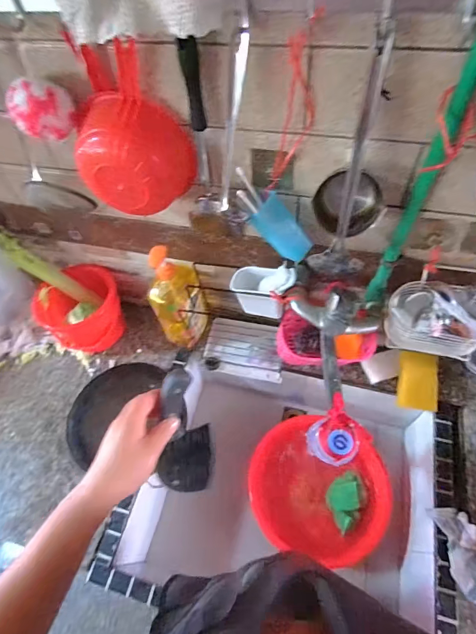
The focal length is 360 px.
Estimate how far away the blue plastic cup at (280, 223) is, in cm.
60.5
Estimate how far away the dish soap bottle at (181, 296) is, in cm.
81.1
